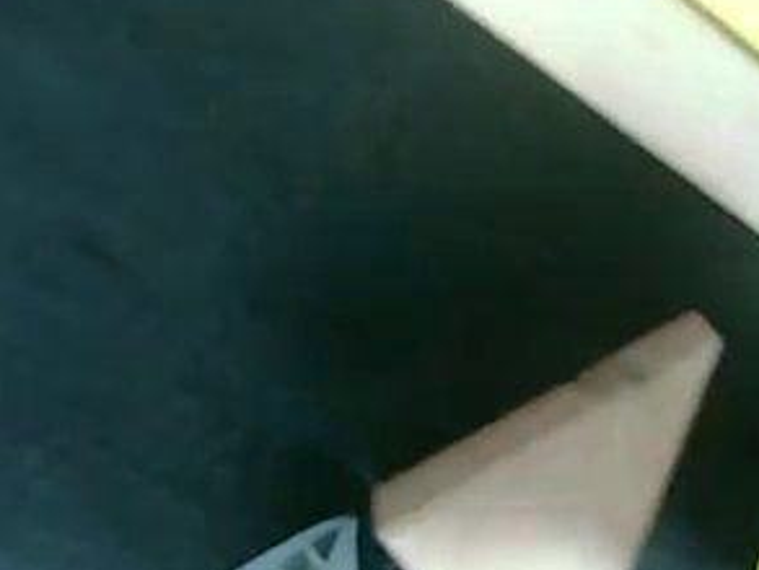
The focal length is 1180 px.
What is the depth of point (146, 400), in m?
0.11
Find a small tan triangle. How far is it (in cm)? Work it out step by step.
Position in the image: (545, 529)
Edges: (425, 458), (644, 545)
Size in pixels = √((644 - 425)² + (545 - 458)²) = 236 px
Actual size ≈ 2.5 cm
Depth = focal length · actual size / size in pixels = 1180 · 2.5 / 236 = 12.5 cm
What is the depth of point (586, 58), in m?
0.10
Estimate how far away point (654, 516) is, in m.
0.12
